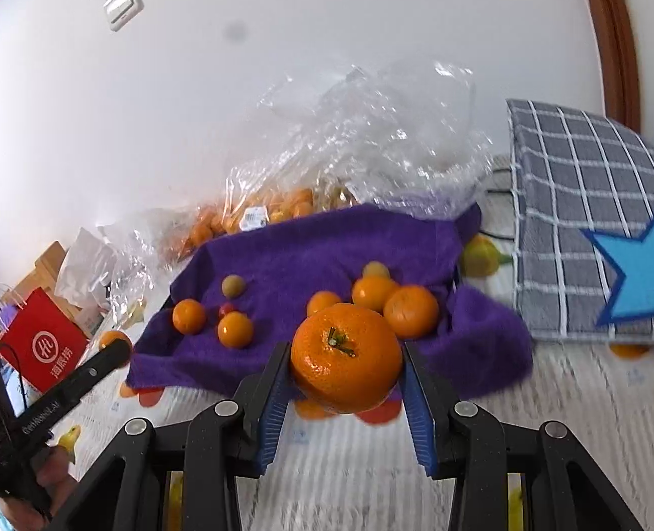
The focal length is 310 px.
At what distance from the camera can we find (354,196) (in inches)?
15.22

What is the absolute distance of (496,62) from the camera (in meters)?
0.354

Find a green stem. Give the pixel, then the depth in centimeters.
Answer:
(333,339), 10.2 centimeters

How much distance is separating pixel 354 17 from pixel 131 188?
1.927 feet

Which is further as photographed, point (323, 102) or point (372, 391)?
point (323, 102)

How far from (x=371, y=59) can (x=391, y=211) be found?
0.881 feet

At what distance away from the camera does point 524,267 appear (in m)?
0.214

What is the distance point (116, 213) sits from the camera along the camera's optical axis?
0.660 m

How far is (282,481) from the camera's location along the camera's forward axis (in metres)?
0.174

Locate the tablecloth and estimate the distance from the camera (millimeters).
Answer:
(591, 422), 120 millimeters

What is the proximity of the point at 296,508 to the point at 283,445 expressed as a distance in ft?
0.170

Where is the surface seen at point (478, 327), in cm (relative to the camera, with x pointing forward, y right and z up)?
(17.1, 9.2, -3.8)

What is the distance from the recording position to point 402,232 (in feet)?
1.061

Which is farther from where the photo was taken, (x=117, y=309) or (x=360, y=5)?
(x=117, y=309)

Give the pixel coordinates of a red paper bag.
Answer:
(44, 345)

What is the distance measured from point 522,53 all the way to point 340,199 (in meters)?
0.387

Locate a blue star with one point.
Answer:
(617, 241)

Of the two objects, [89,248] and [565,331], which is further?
[89,248]

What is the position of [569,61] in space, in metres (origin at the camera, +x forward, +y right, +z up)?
(0.307, 0.391, 0.344)

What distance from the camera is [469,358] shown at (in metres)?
0.167

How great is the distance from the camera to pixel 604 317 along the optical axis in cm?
14.7
